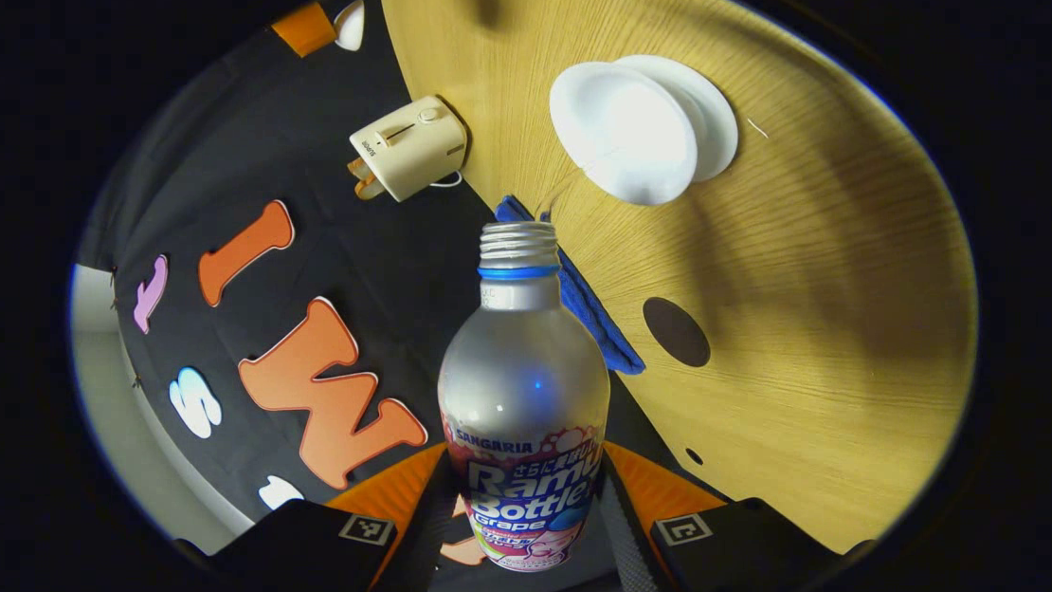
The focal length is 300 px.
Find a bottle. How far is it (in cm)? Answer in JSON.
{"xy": [525, 405], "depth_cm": 8.7}
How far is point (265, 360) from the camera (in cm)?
46.1
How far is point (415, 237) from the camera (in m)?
0.552
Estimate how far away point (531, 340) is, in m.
0.093
